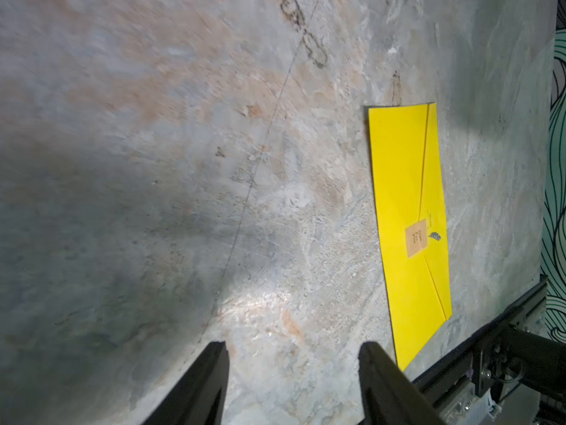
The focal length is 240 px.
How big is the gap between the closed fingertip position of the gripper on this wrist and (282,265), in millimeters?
57

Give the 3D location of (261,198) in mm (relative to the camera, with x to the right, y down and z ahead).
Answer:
(-12, -7, 138)

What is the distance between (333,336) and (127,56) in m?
0.192

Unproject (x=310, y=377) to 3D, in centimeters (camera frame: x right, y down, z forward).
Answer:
(1.9, 10.7, 16.2)

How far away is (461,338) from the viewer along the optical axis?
0.290 metres

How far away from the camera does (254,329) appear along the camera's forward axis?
0.138 meters

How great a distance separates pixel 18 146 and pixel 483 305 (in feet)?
1.543

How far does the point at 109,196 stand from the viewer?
0.334 feet

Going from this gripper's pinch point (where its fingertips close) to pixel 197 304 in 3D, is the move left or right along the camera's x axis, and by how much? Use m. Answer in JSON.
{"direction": "left", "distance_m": 0.047}

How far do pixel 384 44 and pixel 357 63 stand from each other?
0.038 metres

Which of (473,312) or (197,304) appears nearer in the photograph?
(197,304)

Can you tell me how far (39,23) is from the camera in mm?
90

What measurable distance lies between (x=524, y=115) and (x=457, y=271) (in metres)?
0.303

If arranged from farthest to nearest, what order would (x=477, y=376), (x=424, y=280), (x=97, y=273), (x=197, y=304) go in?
(x=477, y=376) → (x=424, y=280) → (x=197, y=304) → (x=97, y=273)

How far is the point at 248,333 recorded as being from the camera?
0.448ft

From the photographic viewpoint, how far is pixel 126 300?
0.106m

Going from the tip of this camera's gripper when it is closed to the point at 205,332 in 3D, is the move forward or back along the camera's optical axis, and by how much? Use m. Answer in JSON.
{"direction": "forward", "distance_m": 0.029}

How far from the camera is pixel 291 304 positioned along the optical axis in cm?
15.1

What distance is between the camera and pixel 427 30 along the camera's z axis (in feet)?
0.716

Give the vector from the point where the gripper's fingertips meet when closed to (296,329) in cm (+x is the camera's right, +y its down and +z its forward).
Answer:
(0.5, 2.0, 6.0)

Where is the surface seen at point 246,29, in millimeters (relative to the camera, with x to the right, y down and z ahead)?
(-19, -91, 129)

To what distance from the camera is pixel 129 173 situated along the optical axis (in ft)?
0.345

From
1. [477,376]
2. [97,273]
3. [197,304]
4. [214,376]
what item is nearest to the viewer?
[214,376]

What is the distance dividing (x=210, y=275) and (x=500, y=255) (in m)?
0.440

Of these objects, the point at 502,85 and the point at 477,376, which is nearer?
the point at 477,376

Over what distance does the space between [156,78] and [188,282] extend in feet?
0.293

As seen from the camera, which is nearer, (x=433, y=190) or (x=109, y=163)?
(x=109, y=163)
